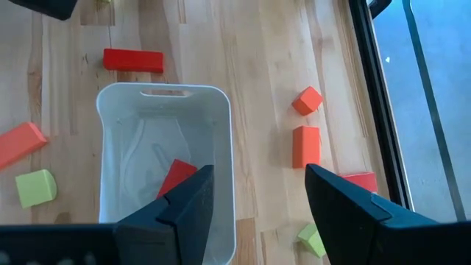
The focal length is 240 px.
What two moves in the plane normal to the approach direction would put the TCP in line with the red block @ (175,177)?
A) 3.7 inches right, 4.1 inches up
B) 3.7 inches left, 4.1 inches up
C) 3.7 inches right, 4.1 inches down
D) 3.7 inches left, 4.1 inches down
D)

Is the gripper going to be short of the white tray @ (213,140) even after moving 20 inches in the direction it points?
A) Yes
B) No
B)

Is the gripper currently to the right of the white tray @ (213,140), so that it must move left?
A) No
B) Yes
B)

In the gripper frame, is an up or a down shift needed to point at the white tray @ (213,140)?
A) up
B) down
B)

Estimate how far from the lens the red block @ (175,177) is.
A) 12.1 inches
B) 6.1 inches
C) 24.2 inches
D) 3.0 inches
A)

